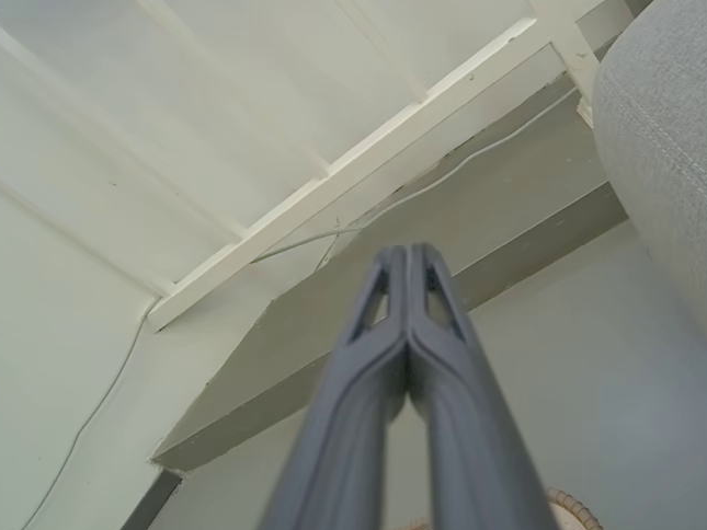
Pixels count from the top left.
From where the picture was taken, pixel 531,369 is about 66.3 centimetres away.
From where the picture was taken, pixel 578,388 is about 60.0 centimetres away.
From where the picture was taken, pixel 292,251 is about 112.4 centimetres away.
From where the picture was taken, pixel 250,292 is about 112.5 centimetres away.
From where the picture was taken, pixel 172,404 is about 107.2 centimetres away.
From where the picture was taken, pixel 138,388 is about 103.4 centimetres away.
